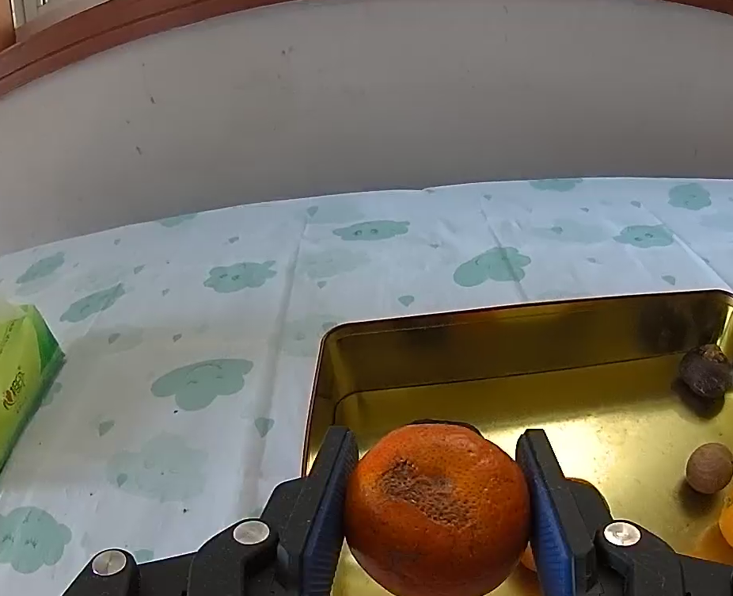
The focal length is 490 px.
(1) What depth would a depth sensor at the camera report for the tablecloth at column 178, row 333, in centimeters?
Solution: 34.7cm
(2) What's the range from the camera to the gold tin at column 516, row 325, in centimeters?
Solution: 24.5cm
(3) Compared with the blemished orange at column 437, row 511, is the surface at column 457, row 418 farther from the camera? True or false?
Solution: true
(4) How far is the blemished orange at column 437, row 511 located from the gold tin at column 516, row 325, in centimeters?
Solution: 17.4cm
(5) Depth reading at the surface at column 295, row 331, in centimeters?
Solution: 33.1cm
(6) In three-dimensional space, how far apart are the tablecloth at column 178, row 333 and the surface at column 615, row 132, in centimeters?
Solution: 58.0cm
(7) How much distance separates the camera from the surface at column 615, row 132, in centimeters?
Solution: 57.0cm
